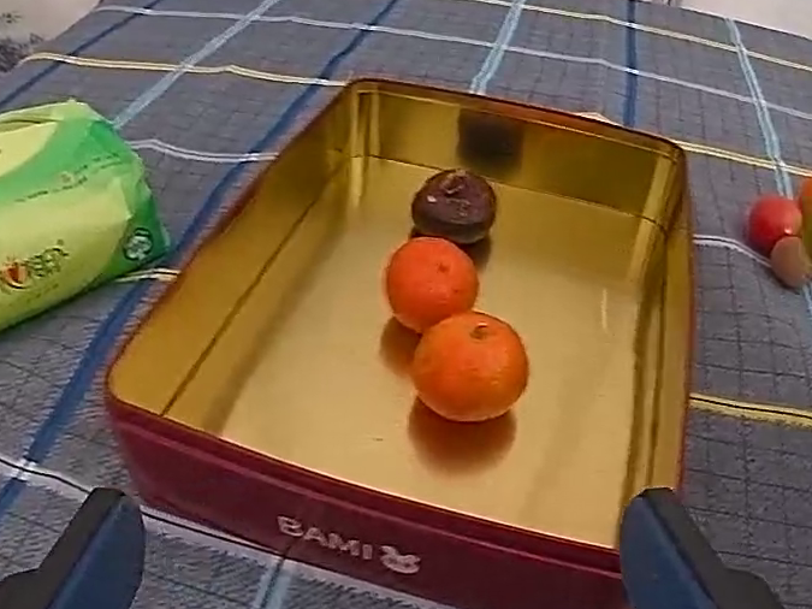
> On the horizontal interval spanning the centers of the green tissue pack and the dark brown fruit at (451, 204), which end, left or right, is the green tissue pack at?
Left
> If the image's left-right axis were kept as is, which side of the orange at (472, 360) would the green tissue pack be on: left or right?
Left
